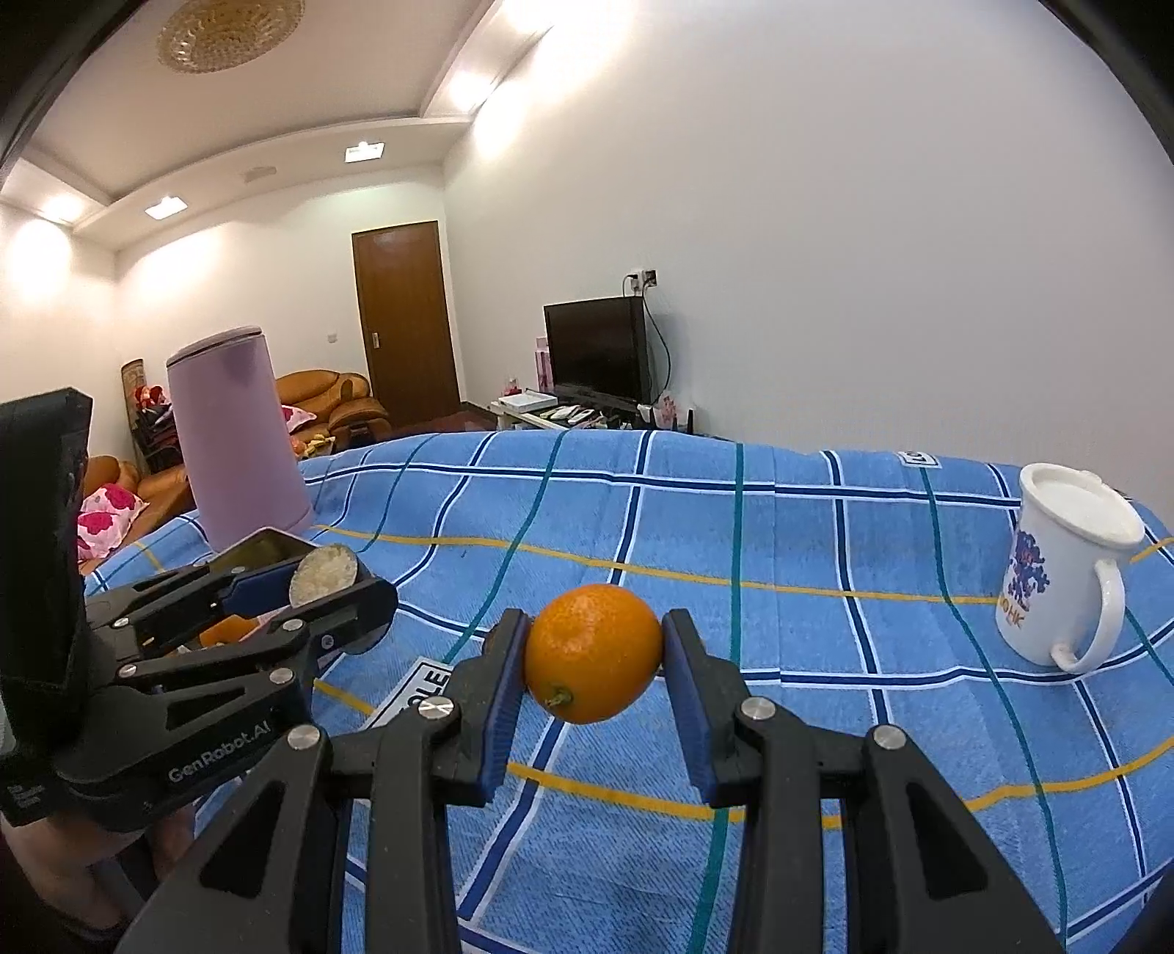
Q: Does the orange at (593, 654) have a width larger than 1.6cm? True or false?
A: True.
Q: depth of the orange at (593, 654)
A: Approx. 10.0cm.
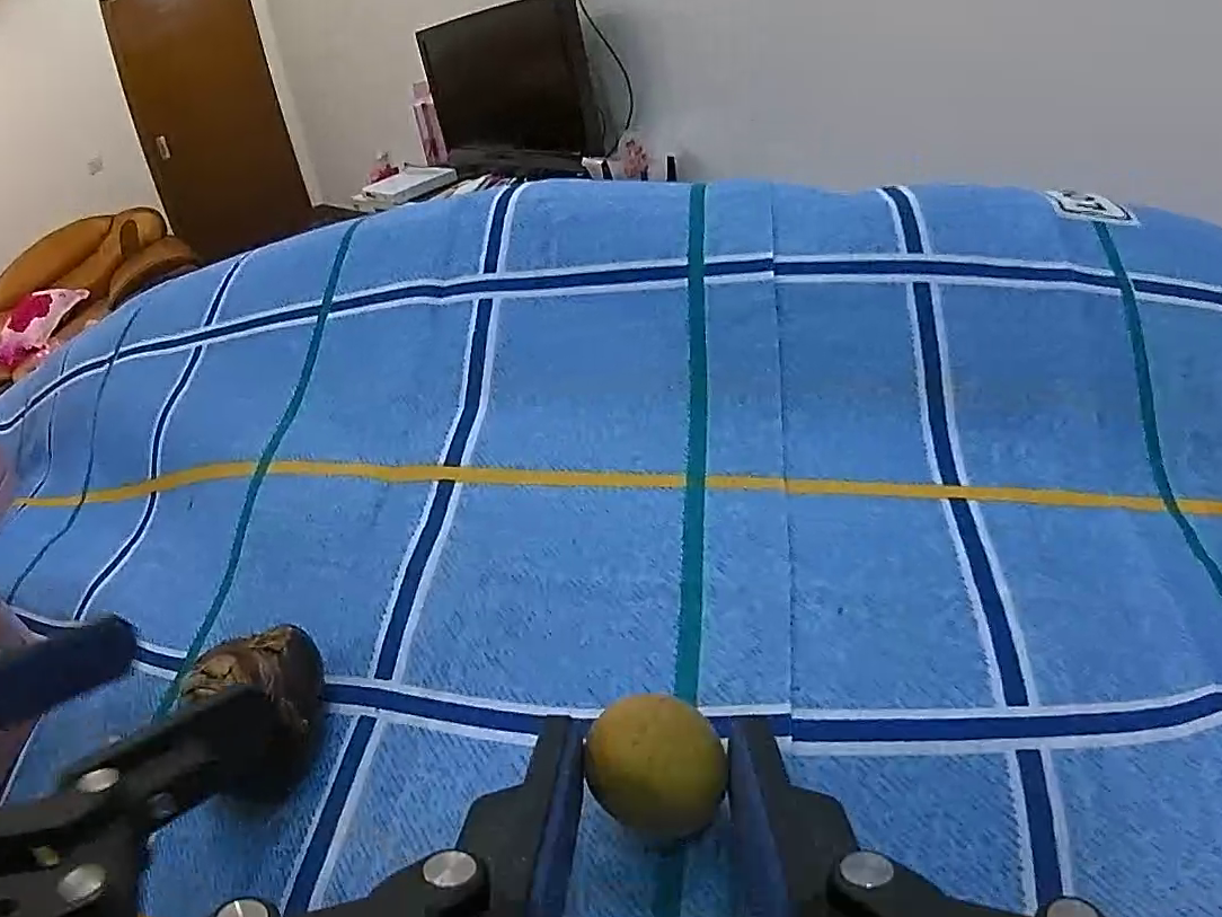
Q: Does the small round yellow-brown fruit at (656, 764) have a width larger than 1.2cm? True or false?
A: True.
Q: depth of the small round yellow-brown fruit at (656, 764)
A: Approx. 11.4cm.
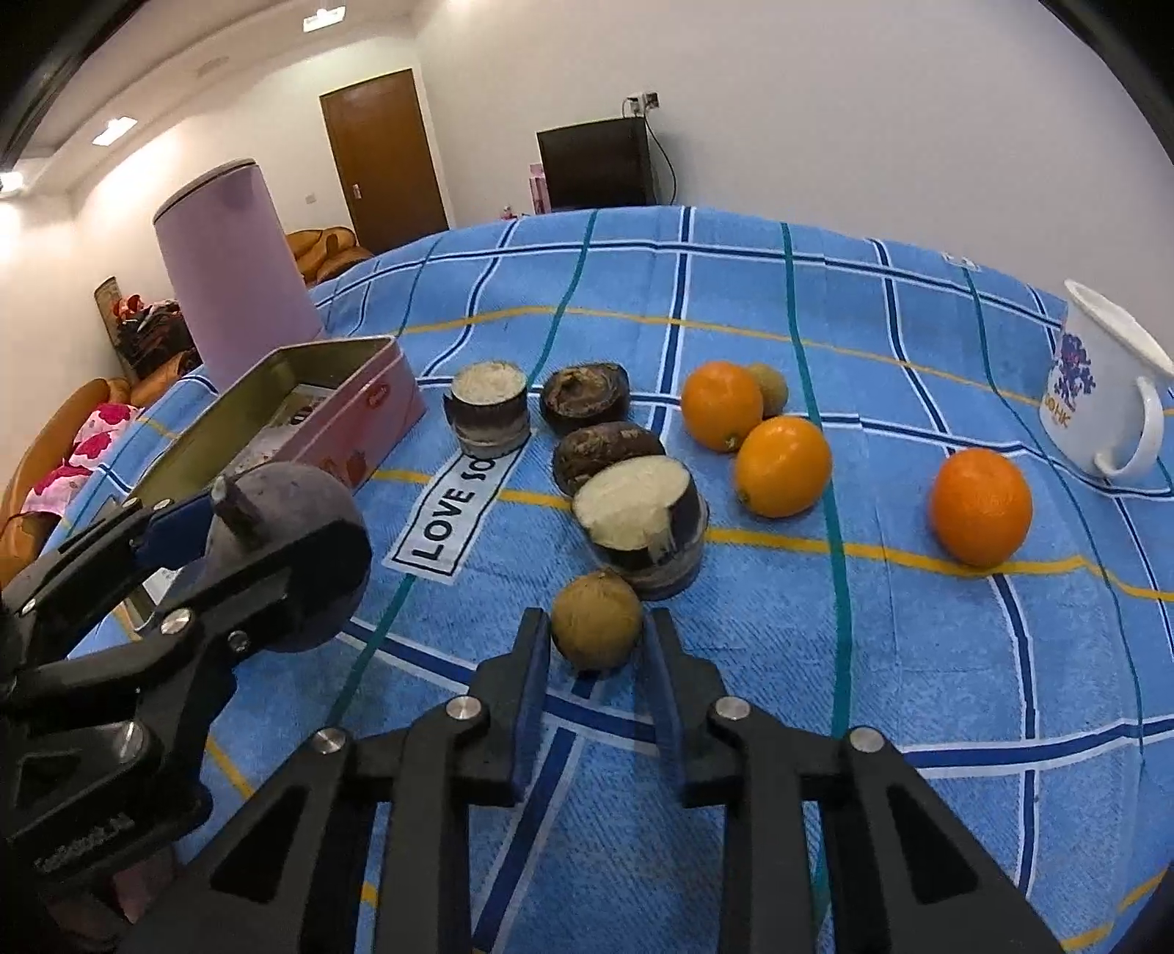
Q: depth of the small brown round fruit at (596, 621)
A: Approx. 11.6cm.
